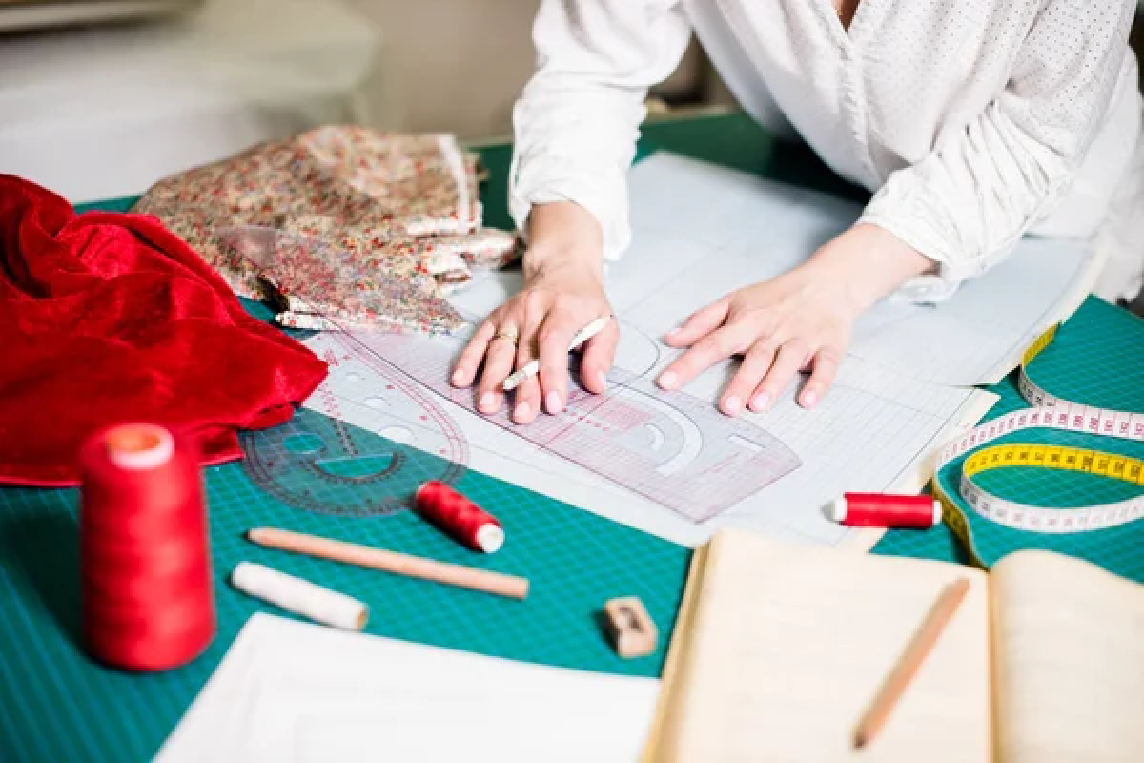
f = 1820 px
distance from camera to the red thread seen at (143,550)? 0.94 meters
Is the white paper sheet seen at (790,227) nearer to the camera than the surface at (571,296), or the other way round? the surface at (571,296)
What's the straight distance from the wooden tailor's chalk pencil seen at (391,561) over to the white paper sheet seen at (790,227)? 0.63 meters
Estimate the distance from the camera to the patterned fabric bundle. 1.44 meters
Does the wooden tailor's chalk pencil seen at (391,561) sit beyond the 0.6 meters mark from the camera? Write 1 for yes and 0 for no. 1
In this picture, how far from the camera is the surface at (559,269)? 1.37 meters
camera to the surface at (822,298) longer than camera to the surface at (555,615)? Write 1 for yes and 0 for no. 1
